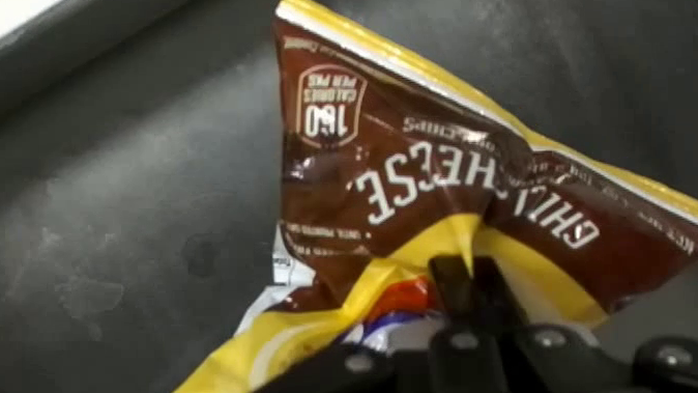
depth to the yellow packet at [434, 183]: 16.5 cm.
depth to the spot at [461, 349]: 11.7 cm.
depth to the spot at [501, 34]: 38.2 cm.
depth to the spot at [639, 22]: 31.1 cm.
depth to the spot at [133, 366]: 41.8 cm.
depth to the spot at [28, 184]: 39.2 cm.
